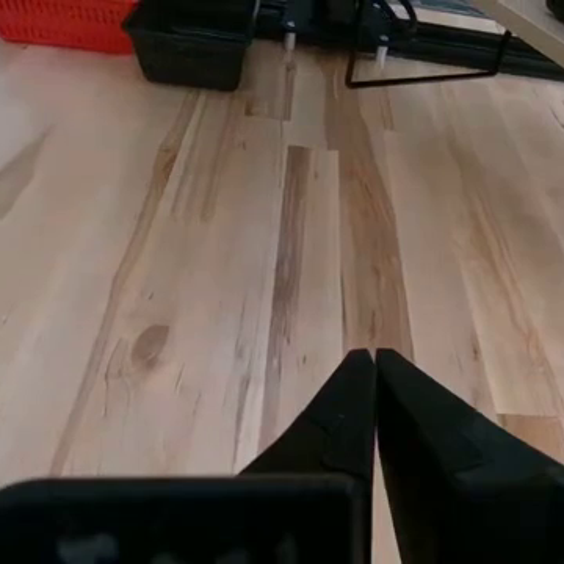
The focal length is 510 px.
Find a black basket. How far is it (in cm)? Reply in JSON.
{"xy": [188, 49], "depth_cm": 45.7}
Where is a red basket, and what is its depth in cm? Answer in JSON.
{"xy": [77, 24], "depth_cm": 48.9}
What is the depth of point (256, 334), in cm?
30.3
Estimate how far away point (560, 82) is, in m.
0.631
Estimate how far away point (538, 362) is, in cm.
31.9
